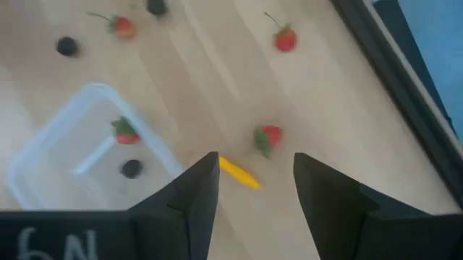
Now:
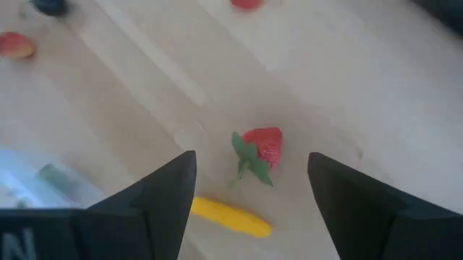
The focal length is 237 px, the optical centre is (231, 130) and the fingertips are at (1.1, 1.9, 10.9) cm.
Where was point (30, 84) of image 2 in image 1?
[126, 56]
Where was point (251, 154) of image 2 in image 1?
[262, 138]
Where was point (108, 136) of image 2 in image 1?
[172, 103]
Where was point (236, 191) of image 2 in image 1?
[247, 159]
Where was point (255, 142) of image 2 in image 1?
[266, 132]
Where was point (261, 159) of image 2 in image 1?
[267, 144]
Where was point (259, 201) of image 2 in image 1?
[259, 168]
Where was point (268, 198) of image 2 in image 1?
[265, 167]
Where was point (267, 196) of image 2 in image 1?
[264, 166]
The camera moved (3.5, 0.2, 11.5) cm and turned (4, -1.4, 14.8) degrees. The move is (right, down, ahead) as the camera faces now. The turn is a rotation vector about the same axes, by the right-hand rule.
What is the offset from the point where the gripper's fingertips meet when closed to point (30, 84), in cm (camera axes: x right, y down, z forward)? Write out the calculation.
Same point in image 1: (126, 56)
Lens distortion: small
With the camera's turn undone = (126, 56) rotated by (-4, 1.4, -14.8) degrees = (121, 102)
Shift in x = 121 − 30 = 91 px
Pixels from centre = 121 − 231 = -110 px
Depth = (focal length × move right − pixels from centre × move ahead) / shift = (237 × 3.5 − (-110) × 11.5) / 91 = (829.5 − (-1265)) / 91 = 2094.5 / 91 = 23.0 cm
Right of the camera ≈ -19.8 cm
Down from the camera ≈ -4.6 cm
Offset = (right, down, depth) − fingertips = (-19.8, -4.6, 23.0) − (1.1, 1.9, 10.9) = (-20.9, -6.5, 12.1) cm
Between the fingers? no
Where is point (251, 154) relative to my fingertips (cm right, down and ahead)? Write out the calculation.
Same point in image 1: (262, 138)
Lens distortion: small, but the shift is too small to rely on once the turn is undone
Estimated depth ≈ 17.1 cm
Right of the camera = (x − centre x) × depth / focal length = (251 − 231) × 17.1 / 237 = 1.4 cm
Down from the camera = (y − centre y) × depth / focal length = (154 − 130) × 17.1 / 237 = 1.7 cm
Offset = (right, down, depth) − fingertips = (1.4, 1.7, 17.1) − (1.1, 1.9, 10.9) = (0.3, -0.2, 6.2) cm
Between the fingers? no
